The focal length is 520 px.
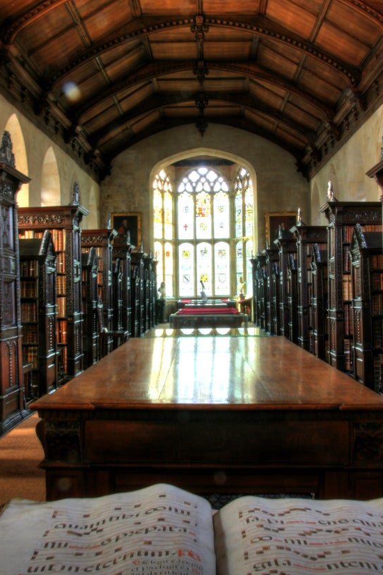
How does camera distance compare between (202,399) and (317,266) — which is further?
(317,266)

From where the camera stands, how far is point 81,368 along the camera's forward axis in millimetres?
7725

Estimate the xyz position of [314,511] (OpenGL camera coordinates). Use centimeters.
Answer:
(24, -45, -104)

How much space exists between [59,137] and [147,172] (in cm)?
521

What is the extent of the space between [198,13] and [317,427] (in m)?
11.5

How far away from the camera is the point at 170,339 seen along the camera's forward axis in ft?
12.5

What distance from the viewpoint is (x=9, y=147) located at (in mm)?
5360

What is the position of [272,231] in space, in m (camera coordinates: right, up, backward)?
(2.76, 1.90, -17.55)

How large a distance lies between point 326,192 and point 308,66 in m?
4.02

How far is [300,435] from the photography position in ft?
5.85

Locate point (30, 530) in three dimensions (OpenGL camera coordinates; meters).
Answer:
(-0.30, -0.46, -0.99)

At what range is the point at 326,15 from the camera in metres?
9.81

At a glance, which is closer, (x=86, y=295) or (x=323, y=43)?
(x=86, y=295)

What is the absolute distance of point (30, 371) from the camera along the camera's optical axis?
20.0 ft

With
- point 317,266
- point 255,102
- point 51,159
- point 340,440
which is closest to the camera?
point 340,440

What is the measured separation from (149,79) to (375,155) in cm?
621

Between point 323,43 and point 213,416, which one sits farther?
point 323,43

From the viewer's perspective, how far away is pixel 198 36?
12.2m

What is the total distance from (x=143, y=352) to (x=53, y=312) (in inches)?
137

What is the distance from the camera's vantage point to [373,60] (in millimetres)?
10072

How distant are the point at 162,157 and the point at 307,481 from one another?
55.9 ft

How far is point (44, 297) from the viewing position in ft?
19.6

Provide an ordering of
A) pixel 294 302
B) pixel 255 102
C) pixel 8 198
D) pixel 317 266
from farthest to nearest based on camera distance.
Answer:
1. pixel 255 102
2. pixel 294 302
3. pixel 317 266
4. pixel 8 198
